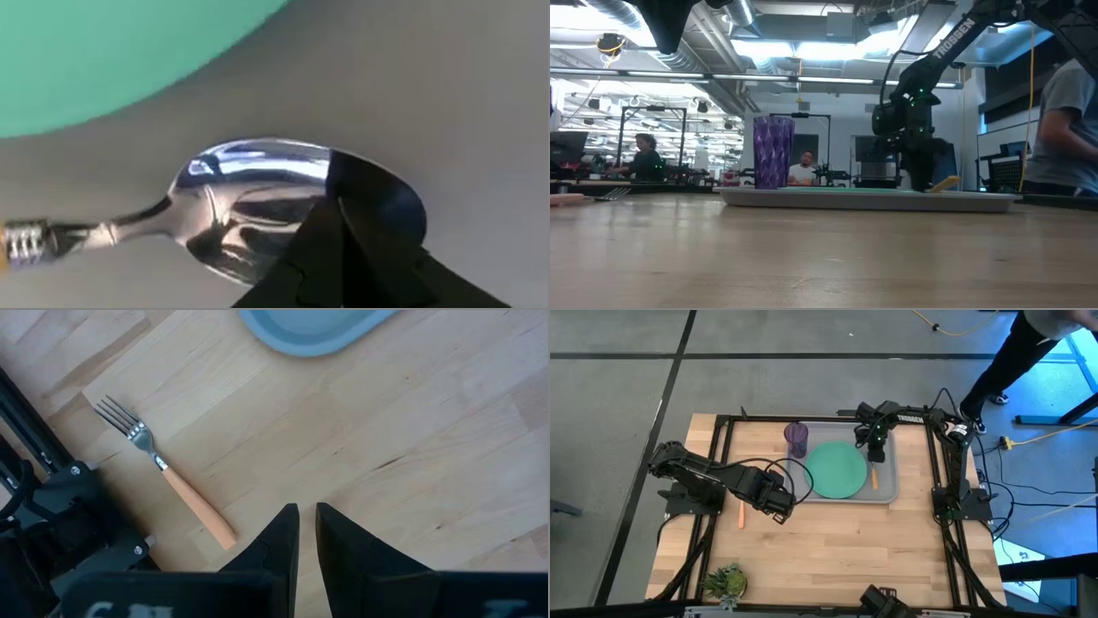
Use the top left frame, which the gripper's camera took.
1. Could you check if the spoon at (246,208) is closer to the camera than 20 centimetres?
yes
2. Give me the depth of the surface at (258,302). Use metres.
~0.061 metres
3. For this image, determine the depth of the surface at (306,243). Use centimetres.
~8.2 centimetres
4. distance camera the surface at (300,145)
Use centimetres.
~11.3 centimetres
